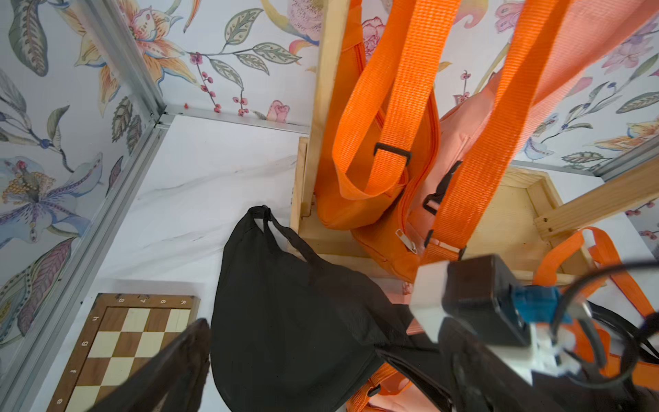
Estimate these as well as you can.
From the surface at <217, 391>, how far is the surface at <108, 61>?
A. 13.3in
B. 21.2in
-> B.
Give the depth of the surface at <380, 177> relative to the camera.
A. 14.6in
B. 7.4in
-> B.
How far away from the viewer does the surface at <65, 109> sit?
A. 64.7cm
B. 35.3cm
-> B.
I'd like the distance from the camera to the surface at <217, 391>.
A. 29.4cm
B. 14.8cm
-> A.
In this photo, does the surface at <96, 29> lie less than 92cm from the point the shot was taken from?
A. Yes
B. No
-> A.
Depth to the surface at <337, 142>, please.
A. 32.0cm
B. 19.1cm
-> B.
